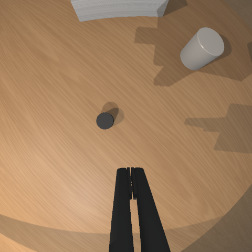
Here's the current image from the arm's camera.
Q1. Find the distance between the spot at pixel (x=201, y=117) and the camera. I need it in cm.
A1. 18.5 centimetres

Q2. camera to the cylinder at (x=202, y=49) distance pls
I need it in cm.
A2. 12.8 centimetres

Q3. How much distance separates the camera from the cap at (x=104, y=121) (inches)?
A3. 6.6 inches

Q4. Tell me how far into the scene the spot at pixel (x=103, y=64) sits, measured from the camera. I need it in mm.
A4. 179 millimetres

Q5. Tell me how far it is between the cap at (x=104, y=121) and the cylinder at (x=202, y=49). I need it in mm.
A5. 132 millimetres

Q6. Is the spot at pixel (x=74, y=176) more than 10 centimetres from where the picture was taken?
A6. yep

